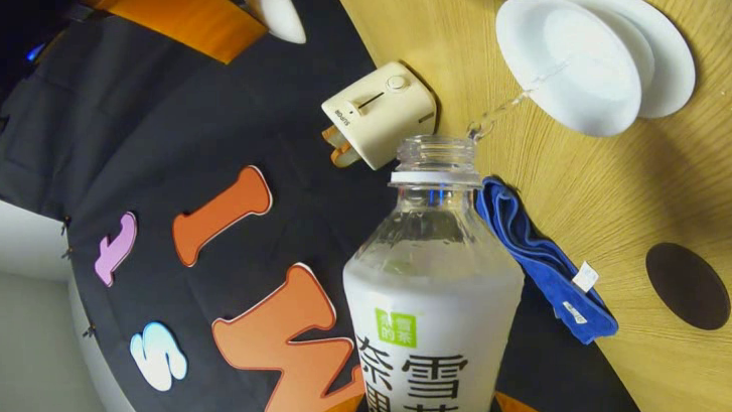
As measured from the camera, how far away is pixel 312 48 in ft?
2.131

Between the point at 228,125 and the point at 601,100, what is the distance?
29.05 inches

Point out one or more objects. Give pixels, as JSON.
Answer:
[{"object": "teacup", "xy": [570, 63]}, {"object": "water bottle", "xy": [433, 320]}]

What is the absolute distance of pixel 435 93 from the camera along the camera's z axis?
46.8 centimetres

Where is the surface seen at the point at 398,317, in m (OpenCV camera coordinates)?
(0.008, 0.032, 0.077)

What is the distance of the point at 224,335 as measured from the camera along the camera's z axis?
25.03 inches

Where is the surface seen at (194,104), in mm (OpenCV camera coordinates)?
(-429, -303, 682)

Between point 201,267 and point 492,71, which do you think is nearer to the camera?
point 492,71

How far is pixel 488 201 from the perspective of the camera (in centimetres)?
46.0

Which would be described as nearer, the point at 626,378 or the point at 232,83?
the point at 626,378

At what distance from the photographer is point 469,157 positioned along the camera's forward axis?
0.096m

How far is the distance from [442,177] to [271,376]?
673mm

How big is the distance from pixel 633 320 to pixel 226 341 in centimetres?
77.7

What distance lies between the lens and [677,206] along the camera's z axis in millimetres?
137

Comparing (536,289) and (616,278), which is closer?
(616,278)

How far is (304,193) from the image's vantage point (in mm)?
712

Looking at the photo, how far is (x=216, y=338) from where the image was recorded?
64.0 cm

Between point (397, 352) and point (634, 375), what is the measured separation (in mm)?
555
